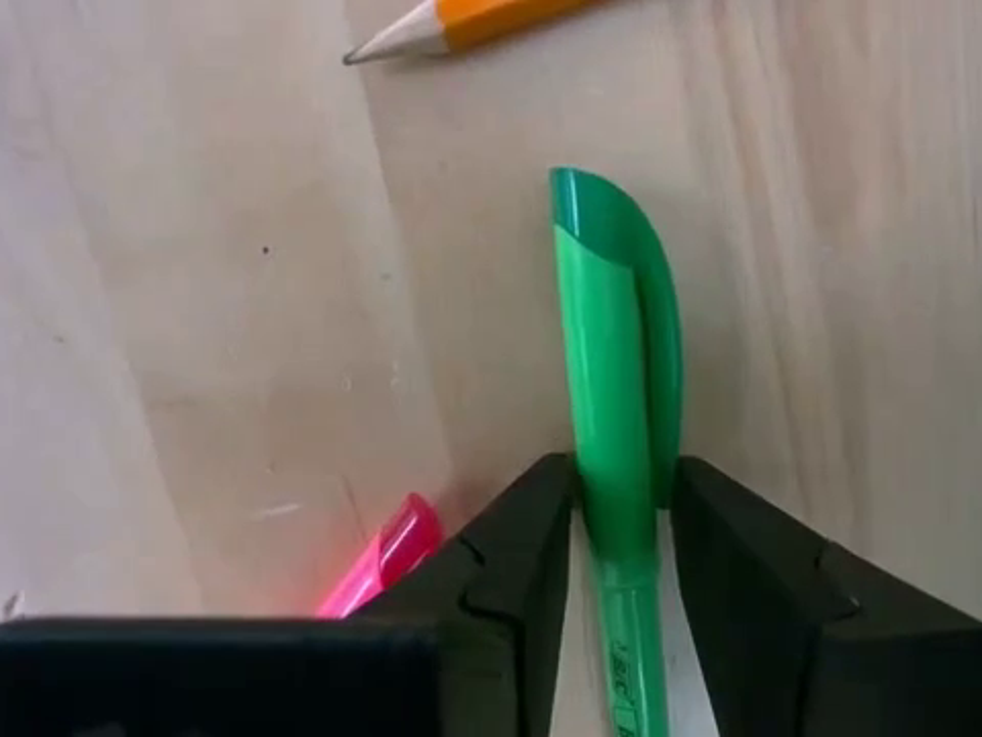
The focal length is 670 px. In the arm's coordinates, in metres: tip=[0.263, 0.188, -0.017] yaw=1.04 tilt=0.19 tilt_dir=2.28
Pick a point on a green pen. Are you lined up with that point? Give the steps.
Green pen: at (614, 351)
Going straight down, the gripper lands at: (630, 489)
Error right in the picture: about -0.005 m
Error up in the picture: about 0.025 m
Picture right, in the arm's axes = (cos(yaw), sin(yaw)) = (cos(1.04), sin(1.04)) = (0.506, 0.862)
Picture up, in the arm's axes = (-sin(yaw), cos(yaw)) = (-0.862, 0.506)
Move = error right * picture right + error up * picture up = -0.005 * (0.506, 0.862) + 0.025 * (-0.862, 0.506) = (-0.024, 0.008) m
Goal = tip + move = (0.263, 0.188) + (-0.024, 0.008) = (0.239, 0.196) m
Distance to move = sqrt((-0.024)^2 + 0.008^2) = 0.025 m
Lined up (within 0.02 m)? 0.025 >= 0.02, so no
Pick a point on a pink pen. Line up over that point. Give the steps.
Pink pen: at (379, 564)
Going straight down, the gripper lands at: (630, 489)
Error right in the picture: about -0.039 m
Error up in the picture: about -0.007 m
Picture right, in the arm's axes = (cos(yaw), sin(yaw)) = (cos(1.04), sin(1.04)) = (0.506, 0.862)
Picture up, in the arm's axes = (-sin(yaw), cos(yaw)) = (-0.862, 0.506)
Move = error right * picture right + error up * picture up = -0.039 * (0.506, 0.862) + (-0.007) * (-0.862, 0.506) = (-0.014, -0.037) m
Goal = tip + move = (0.263, 0.188) + (-0.014, -0.037) = (0.249, 0.151) m
Distance to move = sqrt((-0.014)^2 + (-0.037)^2) = 0.040 m
Lined up before the move (within 0.02 m)? 0.040 >= 0.02, so no
